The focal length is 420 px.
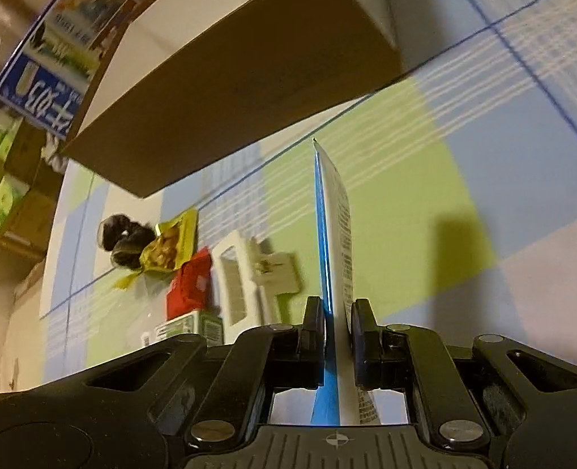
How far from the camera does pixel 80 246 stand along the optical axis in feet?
1.885

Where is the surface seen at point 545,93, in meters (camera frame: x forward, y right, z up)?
(0.217, 0.157, 0.086)

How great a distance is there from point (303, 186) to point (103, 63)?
0.346m

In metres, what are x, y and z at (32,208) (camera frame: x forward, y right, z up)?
(1.248, -0.873, 0.074)

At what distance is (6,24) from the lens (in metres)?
1.358

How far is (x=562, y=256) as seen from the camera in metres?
0.180

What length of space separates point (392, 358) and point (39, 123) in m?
0.745

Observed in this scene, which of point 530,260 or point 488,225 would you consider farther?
point 488,225

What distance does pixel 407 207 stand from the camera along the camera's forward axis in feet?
0.840

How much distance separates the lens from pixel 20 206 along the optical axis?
48.01 inches

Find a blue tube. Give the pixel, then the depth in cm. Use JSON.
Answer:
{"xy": [332, 240], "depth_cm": 14.1}

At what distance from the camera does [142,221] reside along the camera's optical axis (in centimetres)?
46.9

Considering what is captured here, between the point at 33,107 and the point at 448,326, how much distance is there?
0.711 meters

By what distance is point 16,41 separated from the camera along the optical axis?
143.9 cm

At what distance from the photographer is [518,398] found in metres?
0.061

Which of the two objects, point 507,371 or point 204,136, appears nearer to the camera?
point 507,371

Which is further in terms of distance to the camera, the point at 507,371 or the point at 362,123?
the point at 362,123

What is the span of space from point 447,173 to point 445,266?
61 millimetres
